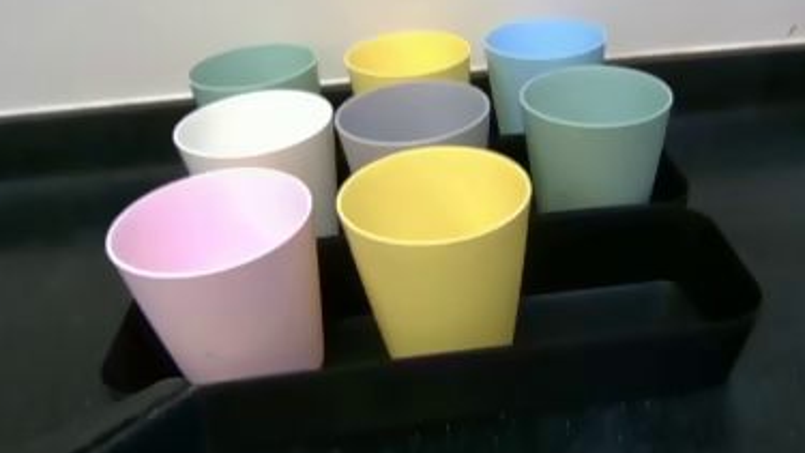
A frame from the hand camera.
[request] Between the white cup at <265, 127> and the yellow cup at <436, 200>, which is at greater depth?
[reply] The white cup.
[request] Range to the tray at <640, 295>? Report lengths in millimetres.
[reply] Approximately 349 millimetres.
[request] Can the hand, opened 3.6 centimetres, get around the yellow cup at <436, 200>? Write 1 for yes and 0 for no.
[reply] 0
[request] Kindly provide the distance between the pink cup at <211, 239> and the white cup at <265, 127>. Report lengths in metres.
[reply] Approximately 0.080 metres.
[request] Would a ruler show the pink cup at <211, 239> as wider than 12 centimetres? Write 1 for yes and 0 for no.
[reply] 0
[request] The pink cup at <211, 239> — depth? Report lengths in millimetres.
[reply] Approximately 295 millimetres.
